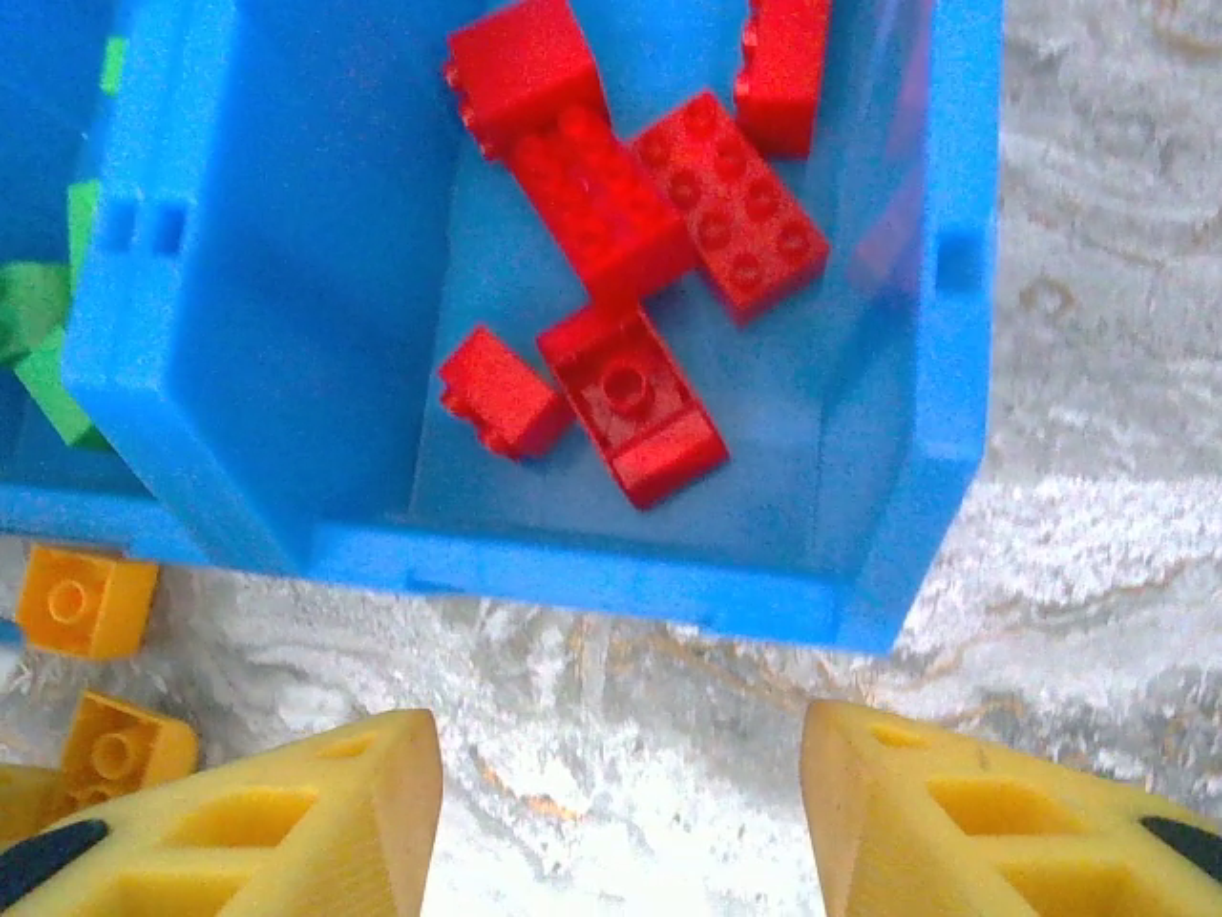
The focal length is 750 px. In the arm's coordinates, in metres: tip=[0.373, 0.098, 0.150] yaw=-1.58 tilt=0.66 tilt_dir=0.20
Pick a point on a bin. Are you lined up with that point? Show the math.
Bin: pixel (573, 574)
Going straight down, the gripper lands at: (692, 664)
Error right in the picture ≈ -0.022 m
Error up in the picture ≈ 0.025 m
Picture right, in the arm's axes = (cos(yaw), sin(yaw)) = (cos(-1.58), sin(-1.58)) = (-0.009, -1.000)
Picture up, in the arm's axes = (-sin(yaw), cos(yaw)) = (1.000, -0.009)
Move = error right * picture right + error up * picture up = -0.022 * (-0.009, -1.000) + 0.025 * (1.000, -0.009) = (0.025, 0.022) m
Target = tip + move = (0.373, 0.098) + (0.025, 0.022) = (0.398, 0.120) m
Length of the move = sqrt(0.025^2 + 0.022^2) = 0.033 m
Lined up (within 0.02 m)? 0.033 >= 0.02, so no
